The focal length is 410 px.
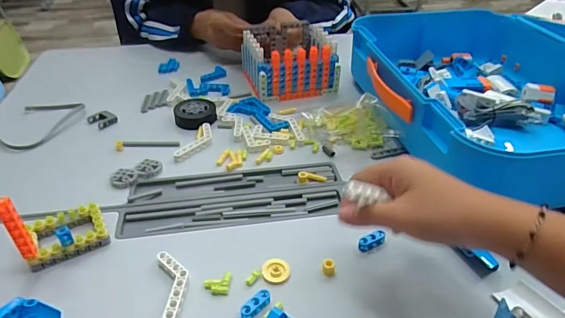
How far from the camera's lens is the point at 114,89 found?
63.5 cm

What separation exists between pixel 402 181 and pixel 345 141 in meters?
0.23

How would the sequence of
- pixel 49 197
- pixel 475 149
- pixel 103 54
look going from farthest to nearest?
pixel 103 54 > pixel 49 197 > pixel 475 149

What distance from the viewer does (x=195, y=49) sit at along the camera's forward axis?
77.0cm

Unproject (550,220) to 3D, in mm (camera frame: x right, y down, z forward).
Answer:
(181, 42, 275)

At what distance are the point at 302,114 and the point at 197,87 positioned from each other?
18.8cm

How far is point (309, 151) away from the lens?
0.52m

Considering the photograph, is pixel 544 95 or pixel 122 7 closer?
pixel 544 95

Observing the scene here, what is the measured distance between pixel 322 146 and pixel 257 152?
84mm

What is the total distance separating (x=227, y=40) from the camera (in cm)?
70.7

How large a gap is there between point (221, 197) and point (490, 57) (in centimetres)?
54.5

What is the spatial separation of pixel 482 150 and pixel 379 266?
5.78 inches

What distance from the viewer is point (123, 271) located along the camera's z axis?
37.4 centimetres

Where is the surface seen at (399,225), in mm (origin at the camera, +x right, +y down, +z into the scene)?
(86, 48, 297)

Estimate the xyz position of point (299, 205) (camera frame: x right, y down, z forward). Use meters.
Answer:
(0.018, 0.052, 0.446)

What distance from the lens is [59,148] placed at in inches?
20.17

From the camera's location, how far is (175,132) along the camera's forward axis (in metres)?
0.55

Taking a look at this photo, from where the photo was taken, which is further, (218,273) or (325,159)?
(325,159)

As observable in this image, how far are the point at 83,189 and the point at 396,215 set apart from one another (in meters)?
0.34

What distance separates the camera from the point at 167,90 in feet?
2.08

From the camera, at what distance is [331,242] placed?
0.40 metres

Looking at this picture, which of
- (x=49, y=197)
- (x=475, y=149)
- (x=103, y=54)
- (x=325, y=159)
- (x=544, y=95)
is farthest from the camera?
(x=103, y=54)

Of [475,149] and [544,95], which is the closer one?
[475,149]
